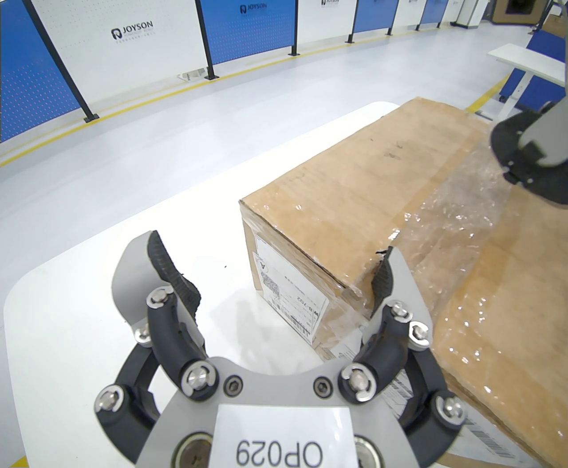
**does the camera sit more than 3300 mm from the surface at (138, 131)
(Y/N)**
N

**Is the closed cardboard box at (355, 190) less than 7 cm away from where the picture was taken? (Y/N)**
N

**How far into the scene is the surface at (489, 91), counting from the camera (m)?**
2.325 m

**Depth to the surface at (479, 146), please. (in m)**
0.206 m

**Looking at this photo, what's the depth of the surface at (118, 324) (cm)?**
26.3 cm

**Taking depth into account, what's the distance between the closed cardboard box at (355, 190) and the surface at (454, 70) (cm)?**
425.1 cm

